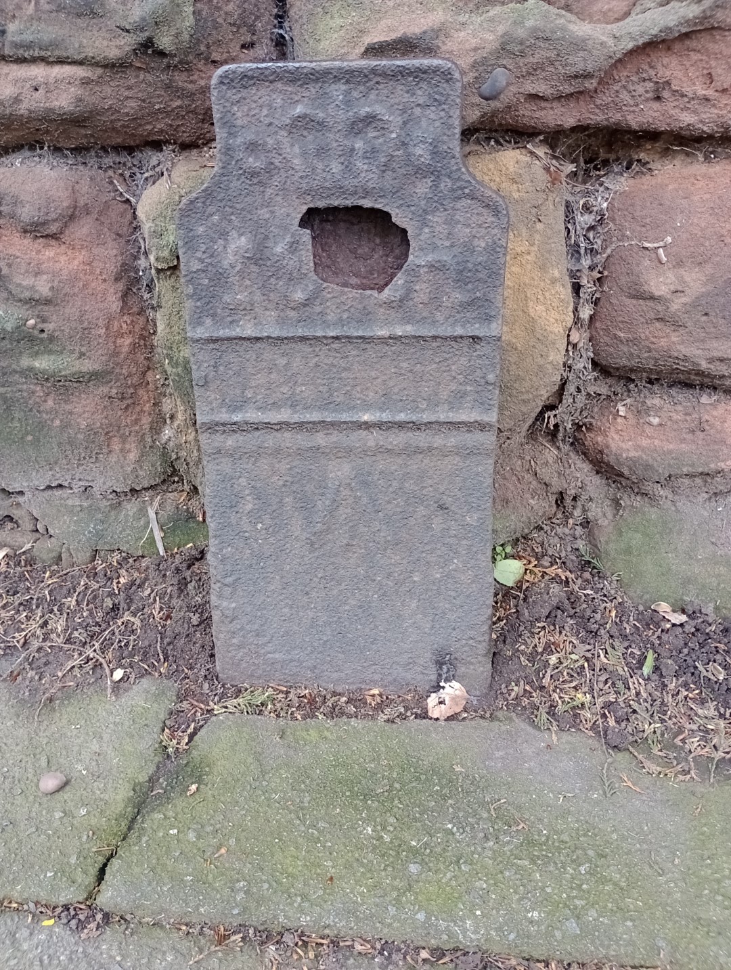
the rectangular cut-out hole in post at <357, 246> observed depth: 83.6 centimeters
viewer distance to the sandstone block at <172, 299>: 95.0 centimeters
measured depth of the stone marker post at <344, 375>: 85.3 centimeters
Euclidean distance the rectangular cut-out hole in post at <357, 246> to the sandstone block at <172, 299>: 20.2 centimeters
the spot at <574, 812> distance from viewpoint: 84.2 centimeters
dist the stone marker post at <344, 375> to the spot at <260, 596>: 21.5 centimeters
the spot at <521, 776>–the spot at <526, 309> distance: 39.6 centimeters
viewer distance to the spot at <260, 596>: 93.3 centimeters
